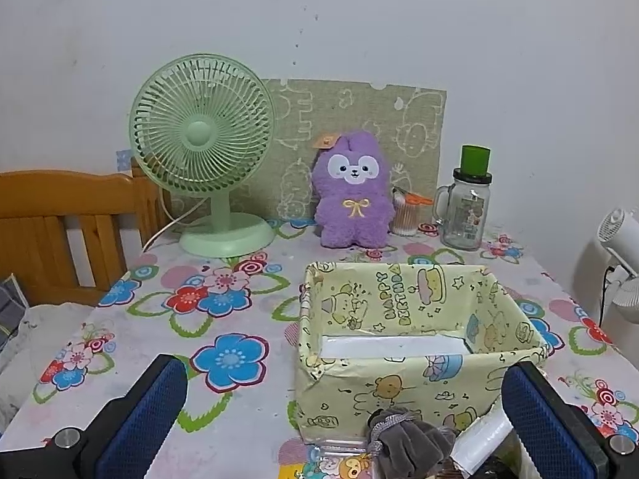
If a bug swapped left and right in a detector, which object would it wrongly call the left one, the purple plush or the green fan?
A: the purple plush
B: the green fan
A: the purple plush
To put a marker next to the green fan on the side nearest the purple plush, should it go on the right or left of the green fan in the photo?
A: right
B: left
A: right
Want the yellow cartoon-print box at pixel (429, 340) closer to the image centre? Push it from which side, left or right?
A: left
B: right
B: right
